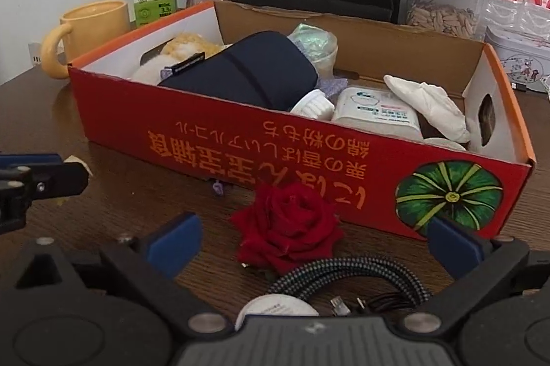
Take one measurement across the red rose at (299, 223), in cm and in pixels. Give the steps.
Real size ≈ 5.2 cm
Endpoints: (239, 234), (338, 217)
Size in pixels = √((338 − 239)² + (234 − 217)²) = 100 px
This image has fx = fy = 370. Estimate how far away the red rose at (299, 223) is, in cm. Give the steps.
Distance = focal length × real size ÷ size in pixels = 370 × 5.2 ÷ 100 = 19.2 cm
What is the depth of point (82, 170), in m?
0.173
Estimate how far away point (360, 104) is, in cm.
26.2
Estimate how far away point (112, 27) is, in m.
0.382
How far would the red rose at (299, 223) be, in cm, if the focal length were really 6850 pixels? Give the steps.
Distance = focal length × real size ÷ size in pixels = 6850 × 5.2 ÷ 100 = 356.2 cm
